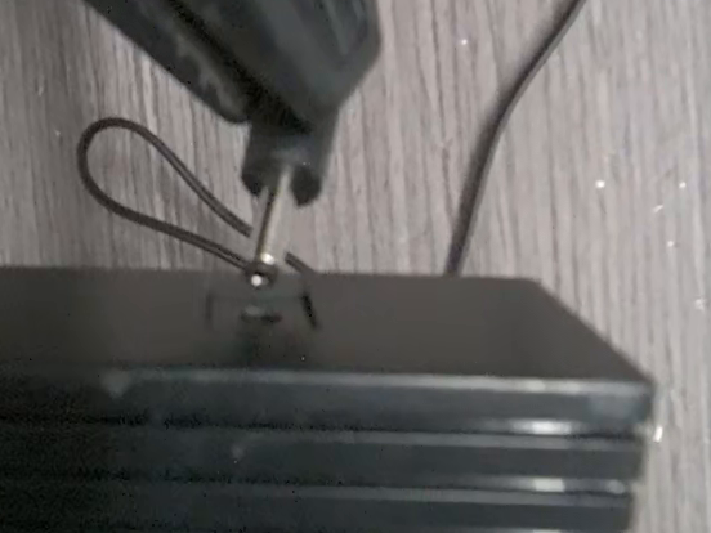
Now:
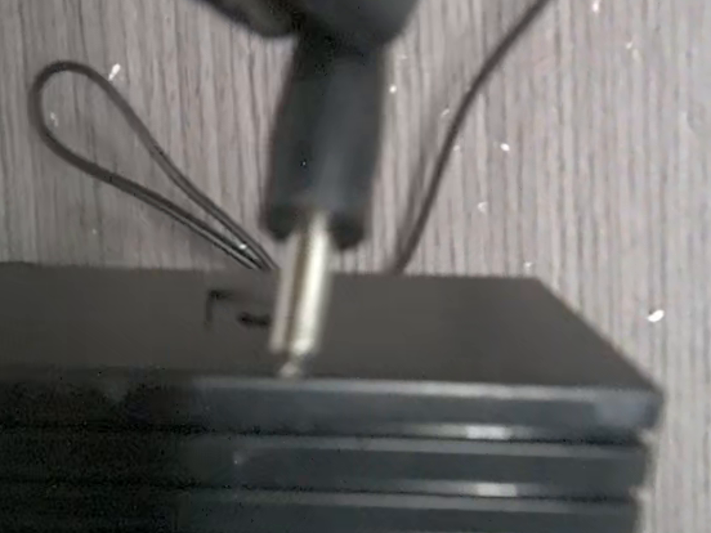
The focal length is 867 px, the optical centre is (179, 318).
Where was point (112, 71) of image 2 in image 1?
hidden
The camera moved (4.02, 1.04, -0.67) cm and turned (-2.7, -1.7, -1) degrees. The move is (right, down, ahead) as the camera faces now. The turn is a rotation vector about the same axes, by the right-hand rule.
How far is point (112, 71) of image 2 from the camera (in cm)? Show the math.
Match in image 1: hidden, so can't triangulate
Depth by eye ≈ 16.9 cm
